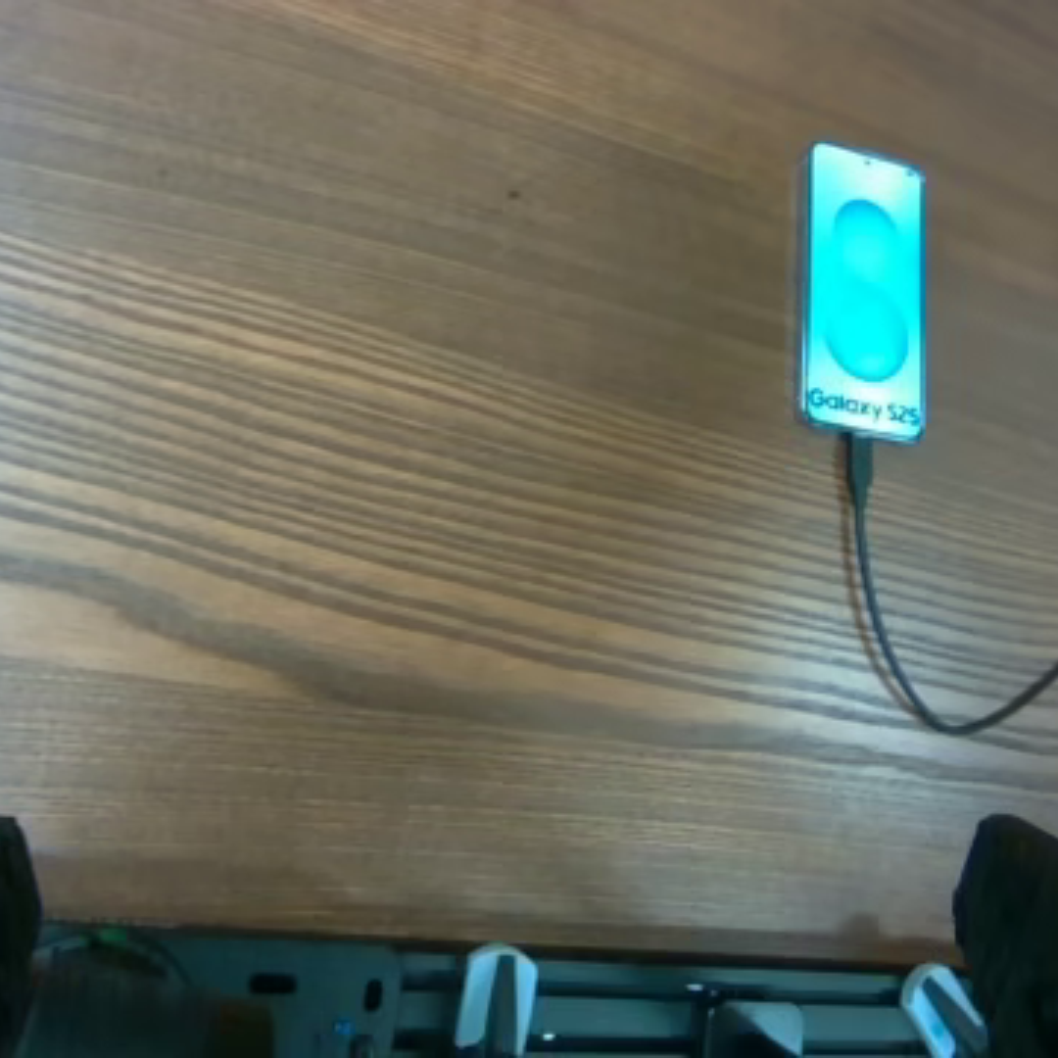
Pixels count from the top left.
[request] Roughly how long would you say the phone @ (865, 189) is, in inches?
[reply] approximately 5.6 inches
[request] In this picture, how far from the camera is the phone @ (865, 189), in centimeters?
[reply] approximately 47.2 centimeters
